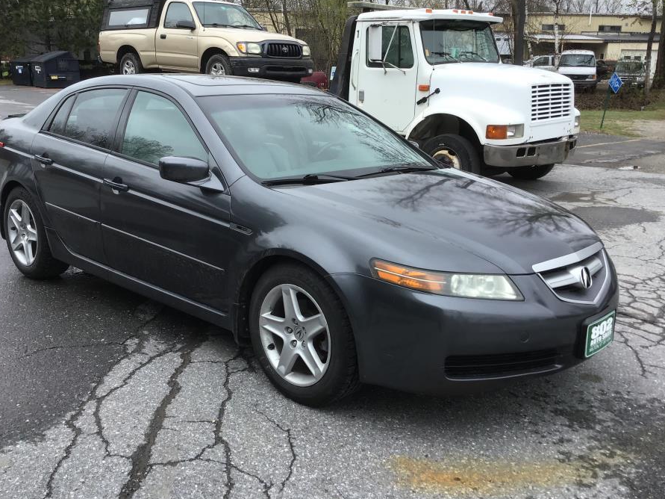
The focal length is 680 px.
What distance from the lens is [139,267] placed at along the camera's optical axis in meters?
4.09

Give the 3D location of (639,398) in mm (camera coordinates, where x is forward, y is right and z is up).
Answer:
(3493, 1579, -765)

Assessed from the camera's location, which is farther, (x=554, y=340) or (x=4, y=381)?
(x=4, y=381)

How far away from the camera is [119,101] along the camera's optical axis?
4462 millimetres

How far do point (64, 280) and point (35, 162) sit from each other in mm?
966

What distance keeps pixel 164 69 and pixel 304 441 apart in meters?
13.9

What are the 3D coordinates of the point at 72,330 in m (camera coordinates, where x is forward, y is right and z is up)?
(4.29, -1.65, -0.51)

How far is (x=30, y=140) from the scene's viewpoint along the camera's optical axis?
4.99m

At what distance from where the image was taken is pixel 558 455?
2.98 m

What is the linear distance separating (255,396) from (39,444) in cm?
102

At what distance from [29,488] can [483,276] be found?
2.05 metres

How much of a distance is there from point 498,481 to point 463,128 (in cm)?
644

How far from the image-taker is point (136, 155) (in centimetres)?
415

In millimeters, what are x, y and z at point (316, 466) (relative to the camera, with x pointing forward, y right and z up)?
(2863, -66, -913)

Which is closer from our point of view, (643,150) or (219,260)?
(219,260)

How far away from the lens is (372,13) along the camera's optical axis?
921 centimetres

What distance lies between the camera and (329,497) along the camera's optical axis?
2660 mm

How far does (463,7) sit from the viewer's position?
36556mm

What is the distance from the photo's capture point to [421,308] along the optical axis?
2.88m

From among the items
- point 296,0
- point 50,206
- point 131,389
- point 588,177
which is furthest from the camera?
point 296,0

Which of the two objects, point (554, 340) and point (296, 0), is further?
point (296, 0)

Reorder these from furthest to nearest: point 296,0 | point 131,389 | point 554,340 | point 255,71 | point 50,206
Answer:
point 296,0
point 255,71
point 50,206
point 131,389
point 554,340

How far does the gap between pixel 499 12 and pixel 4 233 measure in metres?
37.7
